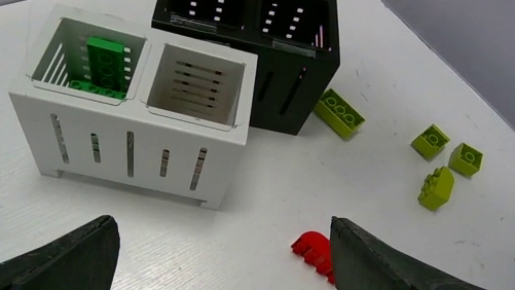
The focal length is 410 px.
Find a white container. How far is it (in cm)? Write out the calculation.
Location: (173, 138)
Endpoints: (14, 81), (247, 132)
Apparent size = sqrt((247 - 14)**2 + (132 - 81)**2) = 239 px
Real size ~ 18.7 cm
Distance = focal length * real size / apparent size = 410 * 18.7 / 239 = 32.1 cm
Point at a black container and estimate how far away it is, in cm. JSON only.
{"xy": [280, 22], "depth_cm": 47.5}
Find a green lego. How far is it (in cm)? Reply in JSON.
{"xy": [332, 109], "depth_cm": 52.4}
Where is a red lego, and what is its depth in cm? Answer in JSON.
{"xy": [311, 246], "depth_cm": 41.0}
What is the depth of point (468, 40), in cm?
65.9
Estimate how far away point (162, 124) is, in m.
0.322
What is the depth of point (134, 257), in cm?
39.8
